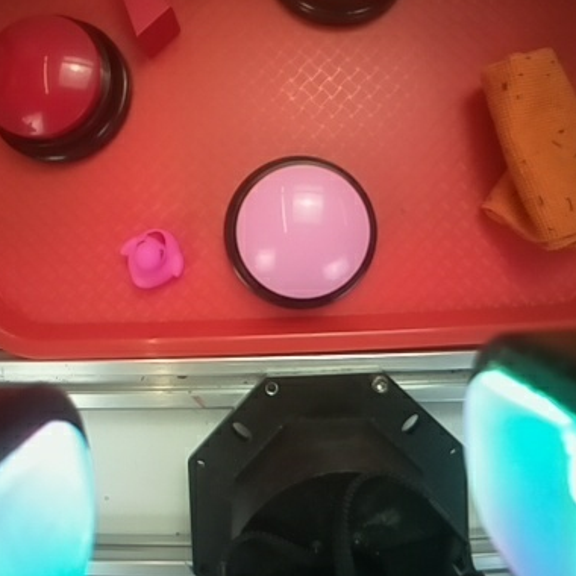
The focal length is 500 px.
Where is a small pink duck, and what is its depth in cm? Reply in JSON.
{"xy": [155, 258], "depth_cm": 29.3}
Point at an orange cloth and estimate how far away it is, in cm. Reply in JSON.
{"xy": [547, 146], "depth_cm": 27.9}
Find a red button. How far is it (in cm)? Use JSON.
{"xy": [50, 81], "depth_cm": 27.9}
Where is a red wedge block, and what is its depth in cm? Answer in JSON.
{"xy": [144, 9], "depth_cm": 29.0}
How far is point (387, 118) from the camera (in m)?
0.308
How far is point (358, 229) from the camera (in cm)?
27.2
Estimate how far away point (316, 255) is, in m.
0.269
